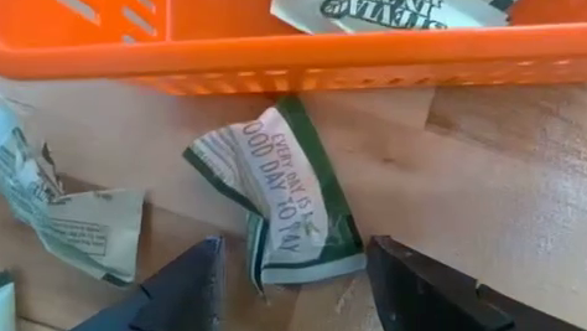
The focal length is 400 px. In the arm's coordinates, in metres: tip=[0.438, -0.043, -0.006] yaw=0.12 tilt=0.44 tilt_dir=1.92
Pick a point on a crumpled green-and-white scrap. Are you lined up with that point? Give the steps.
Crumpled green-and-white scrap: at (285, 198)
Going straight down, the gripper lands at: (301, 249)
Offset right in the picture ≈ -0.004 m
Offset up in the picture ≈ 0.014 m
Picture right, in the arm's axes = (cos(yaw), sin(yaw)) = (cos(0.12), sin(0.12)) = (0.993, 0.120)
Picture up, in the arm's axes = (-sin(yaw), cos(yaw)) = (-0.120, 0.993)
Move = offset right × picture right + offset up × picture up = -0.004 × (0.993, 0.120) + 0.014 × (-0.120, 0.993) = (-0.006, 0.013) m
Goal = tip + move = (0.438, -0.043) + (-0.006, 0.013) = (0.432, -0.030) m
Distance to move = √((-0.006)² + 0.013²) = 0.014 m
Lined up (within 0.02 m)? 0.014 < 0.02, so yes
